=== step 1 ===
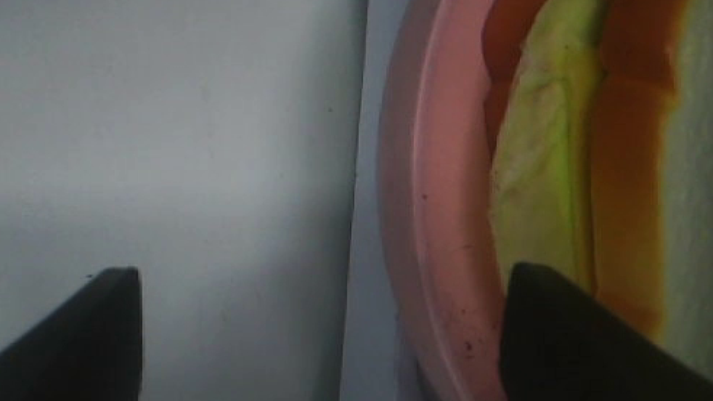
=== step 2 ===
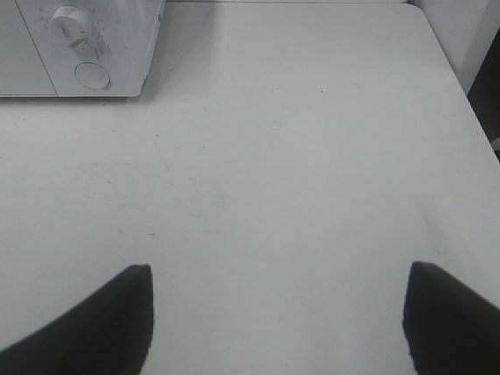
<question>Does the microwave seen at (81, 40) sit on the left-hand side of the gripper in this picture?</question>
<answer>Yes.</answer>
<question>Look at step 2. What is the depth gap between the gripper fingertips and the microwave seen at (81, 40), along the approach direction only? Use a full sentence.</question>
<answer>The axial distance from the jaws to the microwave seen at (81, 40) is 0.356 m.</answer>
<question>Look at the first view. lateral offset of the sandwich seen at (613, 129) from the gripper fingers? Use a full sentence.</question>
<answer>To line the gripper up with the sandwich seen at (613, 129), it needs to move 0.086 m to the right.</answer>
